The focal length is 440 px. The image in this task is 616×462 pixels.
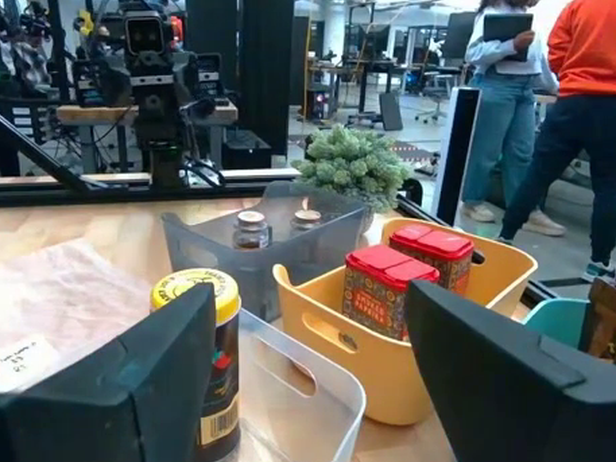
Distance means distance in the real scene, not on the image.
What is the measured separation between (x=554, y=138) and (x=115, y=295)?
2.376 meters

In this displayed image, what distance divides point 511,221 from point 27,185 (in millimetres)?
2503

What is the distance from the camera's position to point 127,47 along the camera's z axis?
20.32 inches

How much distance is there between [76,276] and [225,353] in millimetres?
256

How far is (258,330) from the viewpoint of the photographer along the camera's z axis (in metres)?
0.271

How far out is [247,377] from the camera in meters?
0.317

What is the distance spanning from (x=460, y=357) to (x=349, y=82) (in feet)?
15.593

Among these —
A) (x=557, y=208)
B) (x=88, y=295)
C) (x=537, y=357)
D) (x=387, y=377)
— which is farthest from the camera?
(x=557, y=208)

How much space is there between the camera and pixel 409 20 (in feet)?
14.020

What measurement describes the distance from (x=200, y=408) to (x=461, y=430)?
0.168 ft

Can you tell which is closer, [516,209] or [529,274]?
[529,274]

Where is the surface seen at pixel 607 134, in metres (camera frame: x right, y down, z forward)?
(1.347, -0.440, 2.097)

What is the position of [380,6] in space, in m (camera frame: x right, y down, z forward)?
(0.688, -2.164, 4.249)

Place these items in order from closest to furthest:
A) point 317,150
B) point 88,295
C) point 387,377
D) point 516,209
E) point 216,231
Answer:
point 387,377 < point 88,295 < point 216,231 < point 317,150 < point 516,209

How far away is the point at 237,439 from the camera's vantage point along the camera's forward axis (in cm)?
26.9

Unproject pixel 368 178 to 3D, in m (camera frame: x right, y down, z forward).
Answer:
(0.079, -0.070, 0.592)

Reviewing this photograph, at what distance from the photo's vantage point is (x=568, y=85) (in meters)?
2.145

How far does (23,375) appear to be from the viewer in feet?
0.963

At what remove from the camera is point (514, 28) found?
8.527ft

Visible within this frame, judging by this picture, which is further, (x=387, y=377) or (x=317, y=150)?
(x=317, y=150)

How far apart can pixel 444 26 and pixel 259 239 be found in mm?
4401

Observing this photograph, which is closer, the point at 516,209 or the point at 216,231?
the point at 216,231

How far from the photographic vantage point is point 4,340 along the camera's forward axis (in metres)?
0.323
